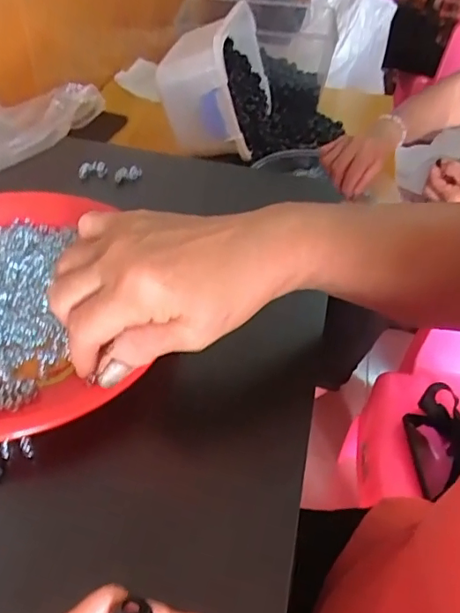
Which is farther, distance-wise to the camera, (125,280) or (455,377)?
(455,377)

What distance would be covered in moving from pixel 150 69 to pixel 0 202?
0.838m

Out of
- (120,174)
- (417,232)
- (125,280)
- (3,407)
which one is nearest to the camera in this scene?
(125,280)

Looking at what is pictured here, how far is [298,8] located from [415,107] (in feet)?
1.334

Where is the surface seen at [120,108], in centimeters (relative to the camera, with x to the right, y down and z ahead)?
(-21.2, -37.6, 106.3)

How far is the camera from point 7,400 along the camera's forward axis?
0.312 m

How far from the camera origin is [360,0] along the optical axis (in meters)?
1.301

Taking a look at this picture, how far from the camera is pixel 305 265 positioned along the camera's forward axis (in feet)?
0.971

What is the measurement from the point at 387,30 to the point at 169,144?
0.797m

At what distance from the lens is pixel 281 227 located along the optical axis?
293mm

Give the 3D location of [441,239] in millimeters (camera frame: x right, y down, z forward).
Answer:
(135, -42, 345)

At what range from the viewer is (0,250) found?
0.404m

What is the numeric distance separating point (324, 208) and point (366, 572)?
0.712ft

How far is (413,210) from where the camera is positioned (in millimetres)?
350

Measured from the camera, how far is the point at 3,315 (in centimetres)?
35.7

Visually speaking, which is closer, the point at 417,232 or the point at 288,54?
the point at 417,232

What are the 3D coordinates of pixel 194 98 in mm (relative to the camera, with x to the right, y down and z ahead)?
(-55, -318, 855)

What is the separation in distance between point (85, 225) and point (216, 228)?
0.086 metres

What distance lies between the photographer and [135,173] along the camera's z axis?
0.507 meters

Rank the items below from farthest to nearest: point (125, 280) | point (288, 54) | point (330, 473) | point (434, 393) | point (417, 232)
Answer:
point (288, 54), point (330, 473), point (434, 393), point (417, 232), point (125, 280)

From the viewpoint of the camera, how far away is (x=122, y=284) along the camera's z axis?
0.258 m

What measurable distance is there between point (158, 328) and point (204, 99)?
26.18 inches

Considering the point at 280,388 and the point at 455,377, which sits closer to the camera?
the point at 280,388
